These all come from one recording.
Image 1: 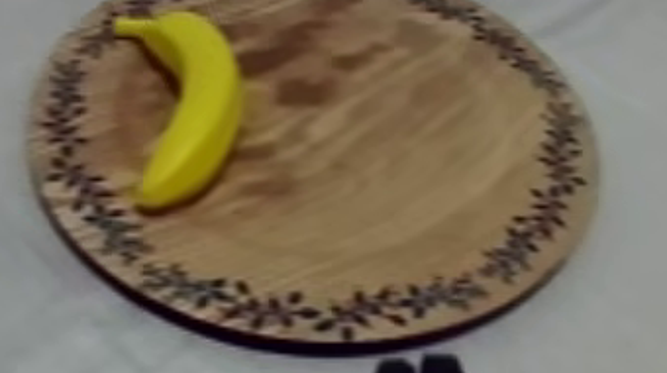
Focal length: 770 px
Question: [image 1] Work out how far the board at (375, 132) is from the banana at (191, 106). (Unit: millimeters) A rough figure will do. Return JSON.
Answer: {"estimate_mm": 102}

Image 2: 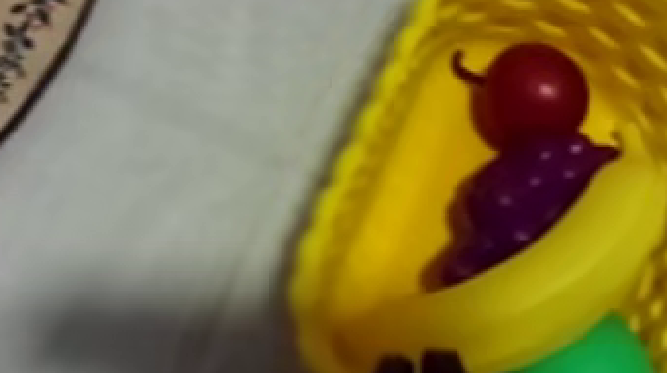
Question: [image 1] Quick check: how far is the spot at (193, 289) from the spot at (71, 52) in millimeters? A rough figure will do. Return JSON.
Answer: {"estimate_mm": 179}

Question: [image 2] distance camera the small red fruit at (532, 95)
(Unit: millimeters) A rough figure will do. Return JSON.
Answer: {"estimate_mm": 301}

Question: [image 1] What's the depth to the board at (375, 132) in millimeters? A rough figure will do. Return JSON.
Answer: {"estimate_mm": 398}

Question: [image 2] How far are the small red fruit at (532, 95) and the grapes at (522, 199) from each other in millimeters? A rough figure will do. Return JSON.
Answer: {"estimate_mm": 47}

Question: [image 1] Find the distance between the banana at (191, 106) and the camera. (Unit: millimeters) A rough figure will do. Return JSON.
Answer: {"estimate_mm": 348}

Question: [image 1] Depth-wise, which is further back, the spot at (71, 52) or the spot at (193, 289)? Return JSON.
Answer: {"estimate": "spot at (71, 52)"}

